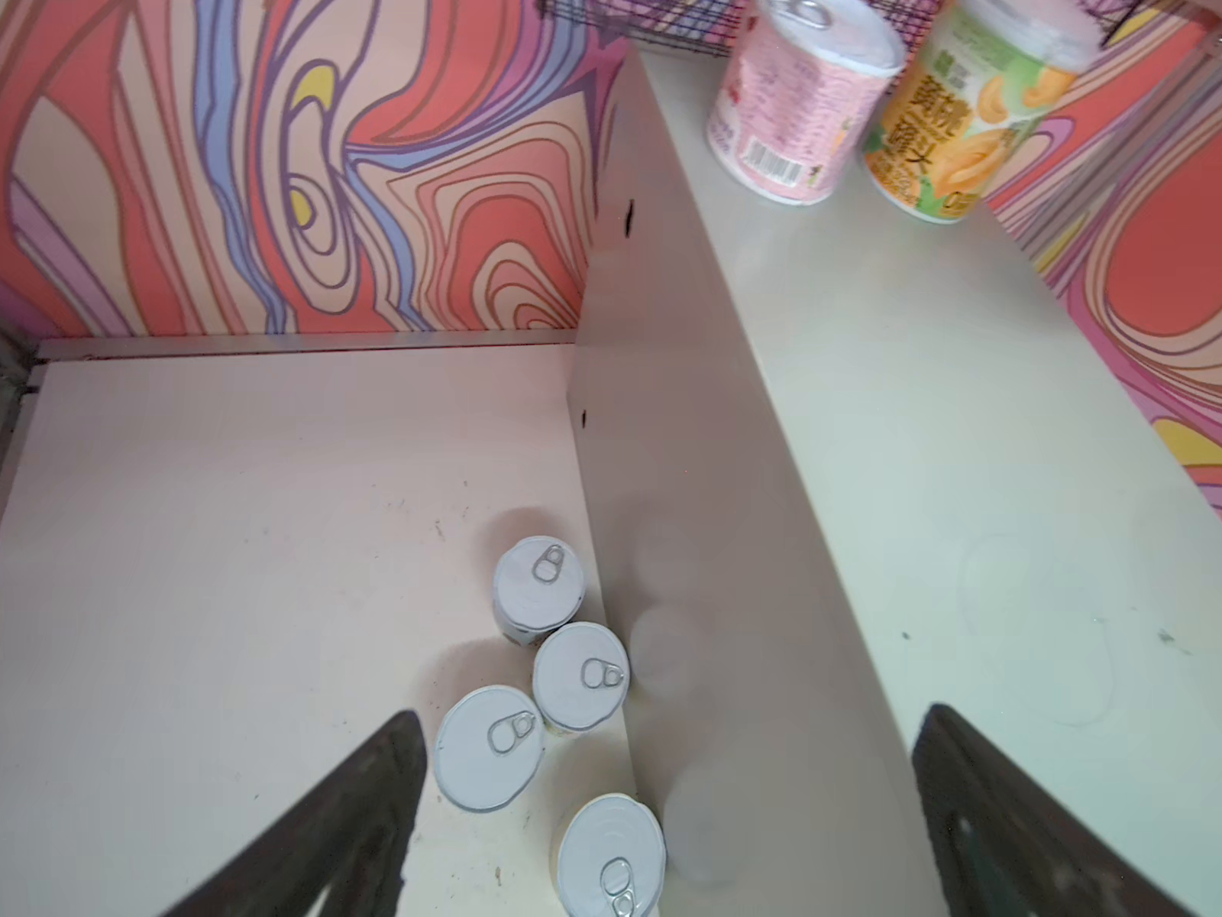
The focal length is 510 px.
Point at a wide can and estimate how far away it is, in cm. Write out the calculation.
Position in the image: (1001, 59)
Endpoints: (920, 49), (1026, 137)
Size in the image = sqrt((1026 - 920)^2 + (137 - 49)^2) = 138 px
Actual size ≈ 6.7 cm
Distance from the camera = focal length * actual size / size in the image = 510 * 6.7 / 138 = 24.8 cm
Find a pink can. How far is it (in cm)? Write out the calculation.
Position in the image: (818, 59)
Endpoints: (733, 52), (865, 127)
Size in the image = sqrt((865 - 733)^2 + (127 - 52)^2) = 152 px
Actual size ≈ 6.8 cm
Distance from the camera = focal length * actual size / size in the image = 510 * 6.8 / 152 = 22.8 cm
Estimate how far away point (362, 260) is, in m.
0.518
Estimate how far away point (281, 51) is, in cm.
37.4
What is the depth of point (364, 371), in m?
0.543
